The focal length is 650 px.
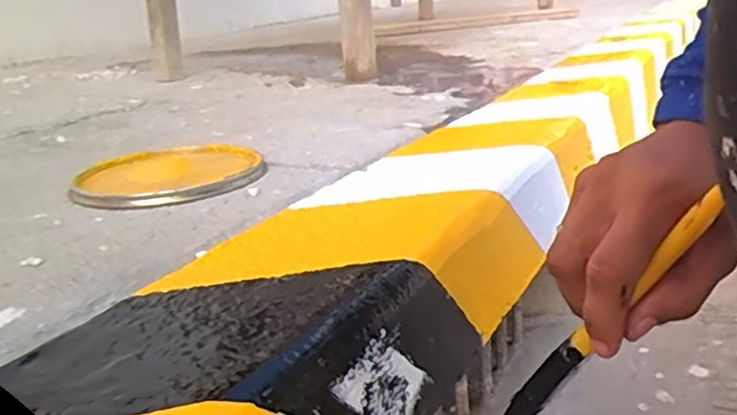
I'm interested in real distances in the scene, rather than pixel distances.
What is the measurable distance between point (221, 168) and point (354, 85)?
48.1cm

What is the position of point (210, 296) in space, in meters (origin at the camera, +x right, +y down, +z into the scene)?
(-0.079, 0.044, 0.326)

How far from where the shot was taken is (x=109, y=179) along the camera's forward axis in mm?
542

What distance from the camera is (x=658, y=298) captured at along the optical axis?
1.022 feet

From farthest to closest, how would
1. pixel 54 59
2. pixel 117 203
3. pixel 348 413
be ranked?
pixel 54 59 > pixel 117 203 > pixel 348 413

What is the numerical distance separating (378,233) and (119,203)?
0.202m

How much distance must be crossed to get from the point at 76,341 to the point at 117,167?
304 millimetres

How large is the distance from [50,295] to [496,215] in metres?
0.287

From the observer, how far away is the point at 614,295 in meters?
0.293

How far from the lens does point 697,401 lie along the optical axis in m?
0.545

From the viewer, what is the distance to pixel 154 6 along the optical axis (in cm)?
118.8

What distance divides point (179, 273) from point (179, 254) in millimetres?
29

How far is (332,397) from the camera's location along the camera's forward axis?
0.947ft

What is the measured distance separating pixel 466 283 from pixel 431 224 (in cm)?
4.5

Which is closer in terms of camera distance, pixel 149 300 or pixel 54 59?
pixel 149 300

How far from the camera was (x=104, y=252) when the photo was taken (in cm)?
39.4

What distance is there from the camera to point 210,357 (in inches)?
10.76

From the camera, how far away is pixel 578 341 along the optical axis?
1.075ft

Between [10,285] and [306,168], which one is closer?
[10,285]

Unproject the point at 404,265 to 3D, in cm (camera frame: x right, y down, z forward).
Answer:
(2.0, 3.2, 35.9)

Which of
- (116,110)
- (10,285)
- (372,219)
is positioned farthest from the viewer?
(116,110)

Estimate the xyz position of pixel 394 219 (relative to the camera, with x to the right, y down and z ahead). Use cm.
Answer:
(1.7, 0.8, 42.1)

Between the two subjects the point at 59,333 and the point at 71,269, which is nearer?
the point at 59,333
